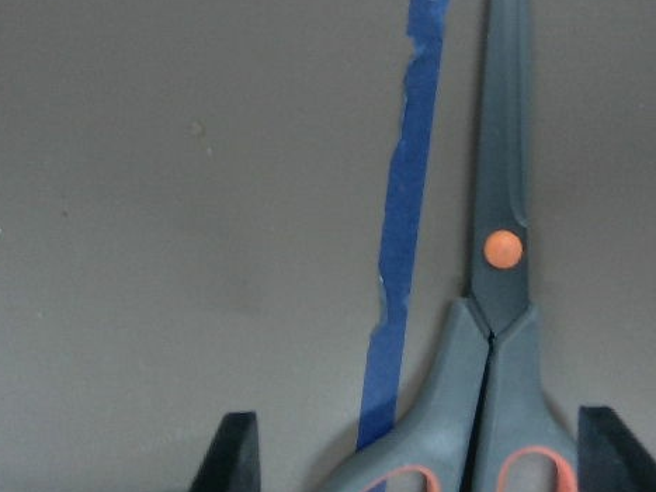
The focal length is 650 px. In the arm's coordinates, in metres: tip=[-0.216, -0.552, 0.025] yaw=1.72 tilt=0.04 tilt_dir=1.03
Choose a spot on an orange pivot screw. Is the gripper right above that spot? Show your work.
Orange pivot screw: pixel (502, 248)
Going straight down, the gripper lands at: (406, 388)
Gap right in the picture ≈ 0.025 m
Gap up in the picture ≈ 0.042 m
Picture right, in the arm's axes = (cos(yaw), sin(yaw)) = (cos(1.72), sin(1.72)) = (-0.149, 0.989)
Picture up, in the arm's axes = (-sin(yaw), cos(yaw)) = (-0.989, -0.149)
Move = gap right · picture right + gap up · picture up = 0.025 · (-0.149, 0.989) + 0.042 · (-0.989, -0.149) = (-0.045, 0.018) m
Goal = tip + move = (-0.216, -0.552) + (-0.045, 0.018) = (-0.261, -0.534) m
Length of the move = √((-0.045)² + 0.018²) = 0.048 m
Lined up (within 0.02 m)? 0.048 ≥ 0.02, so no
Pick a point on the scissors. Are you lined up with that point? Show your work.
Scissors: pixel (481, 412)
Going straight down, the gripper lands at: (406, 388)
Gap right in the picture ≈ 0.021 m
Gap up in the picture ≈ -0.007 m
Picture right, in the arm's axes = (cos(yaw), sin(yaw)) = (cos(1.72), sin(1.72)) = (-0.149, 0.989)
Picture up, in the arm's axes = (-sin(yaw), cos(yaw)) = (-0.989, -0.149)
Move = gap right · picture right + gap up · picture up = 0.021 · (-0.149, 0.989) + (-0.007) · (-0.989, -0.149) = (0.004, 0.022) m
Goal = tip + move = (-0.216, -0.552) + (0.004, 0.022) = (-0.212, -0.530) m
Length of the move = √(0.004² + 0.022²) = 0.022 m
Lined up (within 0.02 m)? 0.022 ≥ 0.02, so no
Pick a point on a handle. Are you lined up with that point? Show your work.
Handle: pixel (427, 444)
Going straight down, the gripper lands at: (406, 388)
Gap right in the picture ≈ 0.006 m
Gap up in the picture ≈ -0.016 m
Picture right, in the arm's axes = (cos(yaw), sin(yaw)) = (cos(1.72), sin(1.72)) = (-0.149, 0.989)
Picture up, in the arm's axes = (-sin(yaw), cos(yaw)) = (-0.989, -0.149)
Move = gap right · picture right + gap up · picture up = 0.006 · (-0.149, 0.989) + (-0.016) · (-0.989, -0.149) = (0.015, 0.008) m
Goal = tip + move = (-0.216, -0.552) + (0.015, 0.008) = (-0.201, -0.544) m
Length of the move = √(0.015² + 0.008²) = 0.017 m
Lined up (within 0.02 m)? 0.017 < 0.02, so yes
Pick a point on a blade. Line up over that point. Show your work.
Blade: pixel (499, 293)
Going straight down, the gripper lands at: (406, 388)
Gap right in the picture ≈ 0.026 m
Gap up in the picture ≈ 0.029 m
Picture right, in the arm's axes = (cos(yaw), sin(yaw)) = (cos(1.72), sin(1.72)) = (-0.149, 0.989)
Picture up, in the arm's axes = (-sin(yaw), cos(yaw)) = (-0.989, -0.149)
Move = gap right · picture right + gap up · picture up = 0.026 · (-0.149, 0.989) + 0.029 · (-0.989, -0.149) = (-0.033, 0.021) m
Goal = tip + move = (-0.216, -0.552) + (-0.033, 0.021) = (-0.249, -0.531) m
Length of the move = √((-0.033)² + 0.021²) = 0.039 m
Already lined up (within 0.02 m)? 0.039 ≥ 0.02, so no
